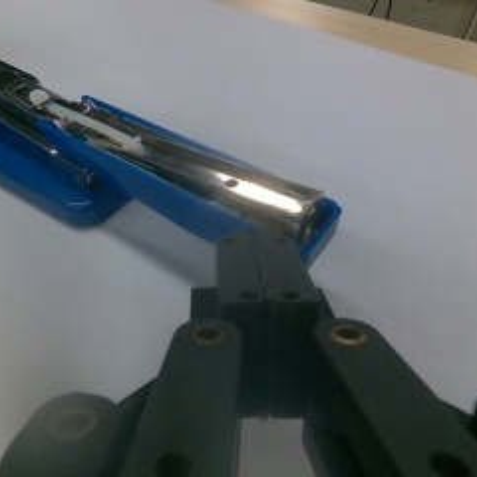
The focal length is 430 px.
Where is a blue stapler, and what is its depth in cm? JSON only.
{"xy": [76, 154], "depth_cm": 16.0}
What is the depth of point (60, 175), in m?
0.171
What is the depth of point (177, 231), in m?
0.167
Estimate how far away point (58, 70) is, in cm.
25.2
